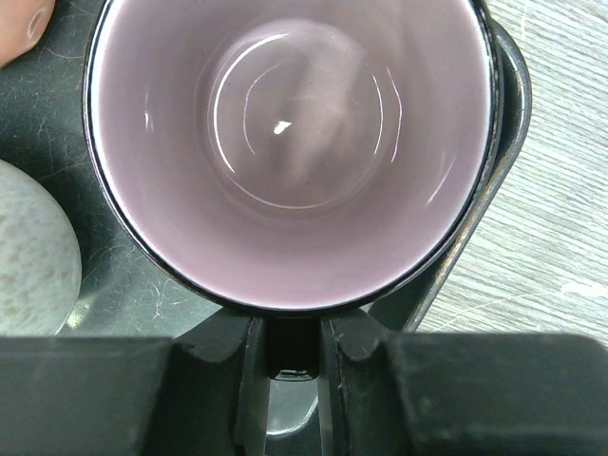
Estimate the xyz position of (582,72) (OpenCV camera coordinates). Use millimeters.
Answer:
(119, -67, 155)

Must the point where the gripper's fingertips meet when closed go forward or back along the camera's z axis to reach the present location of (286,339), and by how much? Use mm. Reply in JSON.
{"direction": "back", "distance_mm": 44}

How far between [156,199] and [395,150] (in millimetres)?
76

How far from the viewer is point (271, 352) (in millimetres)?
106

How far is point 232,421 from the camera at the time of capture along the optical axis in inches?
2.80

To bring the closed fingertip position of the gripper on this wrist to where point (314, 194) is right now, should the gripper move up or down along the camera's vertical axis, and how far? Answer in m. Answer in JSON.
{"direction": "up", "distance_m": 0.031}

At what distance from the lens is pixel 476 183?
88 mm

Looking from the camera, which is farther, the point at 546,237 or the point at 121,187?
the point at 546,237

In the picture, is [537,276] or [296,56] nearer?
[296,56]

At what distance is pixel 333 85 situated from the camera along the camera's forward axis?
0.430 feet

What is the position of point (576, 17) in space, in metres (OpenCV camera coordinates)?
(0.111, -0.086, 0.149)

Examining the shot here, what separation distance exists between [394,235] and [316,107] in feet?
0.197

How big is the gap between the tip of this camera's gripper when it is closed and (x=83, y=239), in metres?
0.106

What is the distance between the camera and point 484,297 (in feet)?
0.612

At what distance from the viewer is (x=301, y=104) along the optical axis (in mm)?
136

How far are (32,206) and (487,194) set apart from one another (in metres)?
0.172

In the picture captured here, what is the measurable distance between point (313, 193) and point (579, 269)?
0.474ft

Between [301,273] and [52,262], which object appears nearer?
[301,273]

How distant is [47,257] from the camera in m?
0.134

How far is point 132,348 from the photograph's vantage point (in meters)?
0.038

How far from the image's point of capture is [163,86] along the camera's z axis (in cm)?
10.0

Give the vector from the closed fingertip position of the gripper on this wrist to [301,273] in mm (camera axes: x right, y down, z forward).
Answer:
(3, -6, -46)

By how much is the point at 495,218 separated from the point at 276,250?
117 mm

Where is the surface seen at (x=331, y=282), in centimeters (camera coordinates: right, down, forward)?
(0.8, 1.3, 9.8)

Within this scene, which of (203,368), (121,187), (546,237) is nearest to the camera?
(203,368)

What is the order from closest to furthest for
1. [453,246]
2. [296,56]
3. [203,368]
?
[203,368]
[296,56]
[453,246]

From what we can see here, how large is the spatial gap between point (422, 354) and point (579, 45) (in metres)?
0.178
